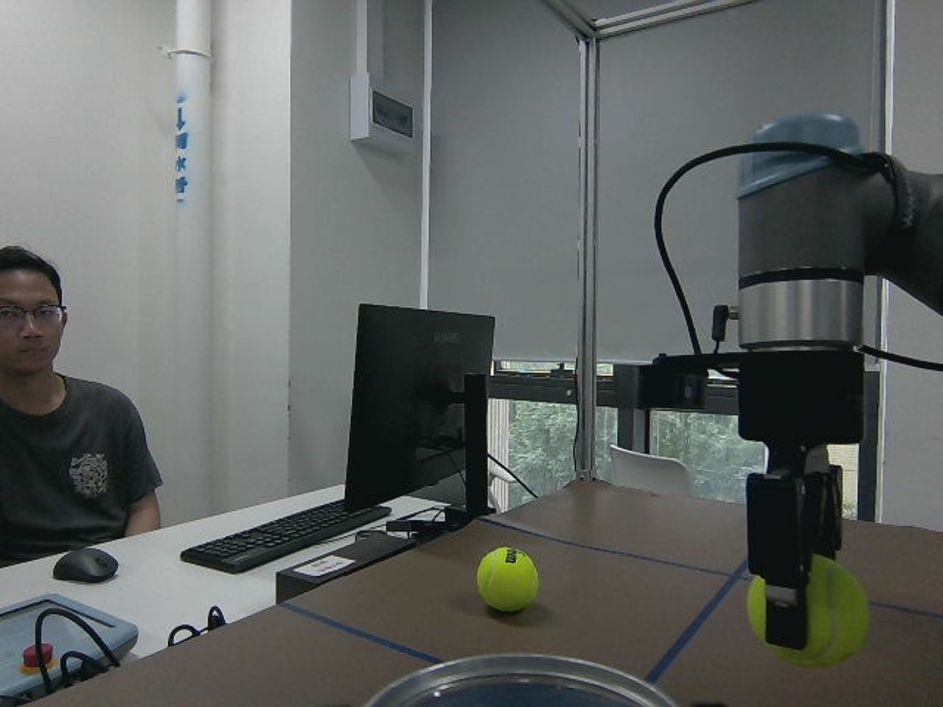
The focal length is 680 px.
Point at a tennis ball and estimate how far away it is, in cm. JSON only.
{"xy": [509, 582], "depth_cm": 73.3}
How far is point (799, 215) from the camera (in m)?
0.413
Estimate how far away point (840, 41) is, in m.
2.152
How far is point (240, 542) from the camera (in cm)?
124.5
